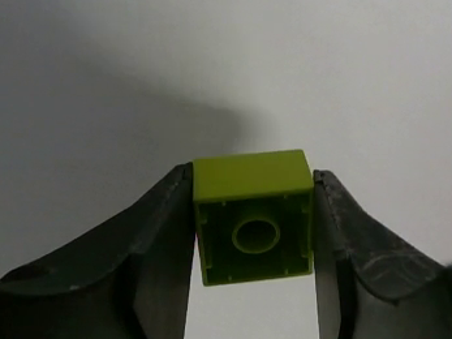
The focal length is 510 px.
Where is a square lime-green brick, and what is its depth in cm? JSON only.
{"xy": [253, 198], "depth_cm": 13.2}
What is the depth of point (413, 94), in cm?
20.2
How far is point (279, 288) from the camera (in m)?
0.228
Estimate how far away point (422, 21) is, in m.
0.184
